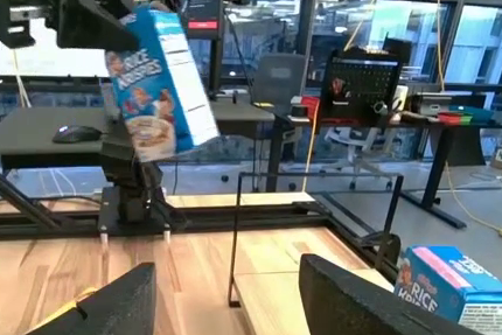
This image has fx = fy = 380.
The blue cereal box at [443, 284] is to the right of the end effector, true? (yes/no)
Answer:
yes
What distance along the pointing axis separates the jaws from the blue cereal box at [443, 284]? Give it in inches.
Answer:
5.3 inches
